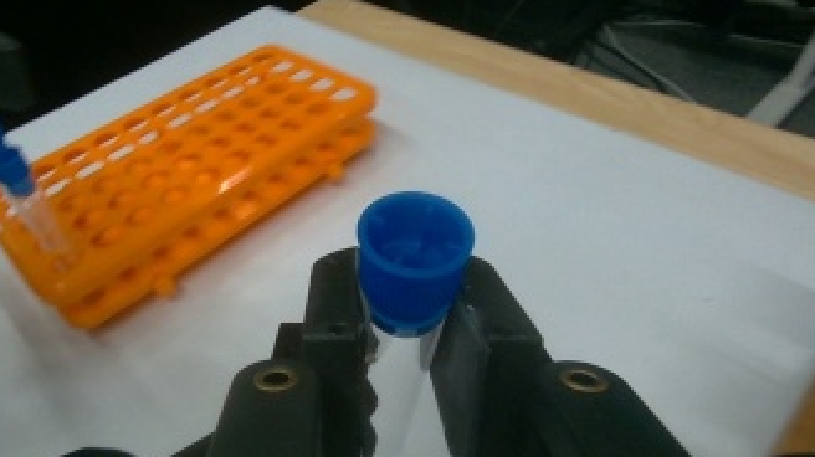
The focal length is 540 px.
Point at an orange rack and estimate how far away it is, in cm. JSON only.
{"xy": [160, 185], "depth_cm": 32.5}
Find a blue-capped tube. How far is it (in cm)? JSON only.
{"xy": [413, 229], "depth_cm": 7.2}
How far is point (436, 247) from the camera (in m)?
0.07
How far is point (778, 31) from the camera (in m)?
1.61
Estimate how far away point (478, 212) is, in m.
0.34
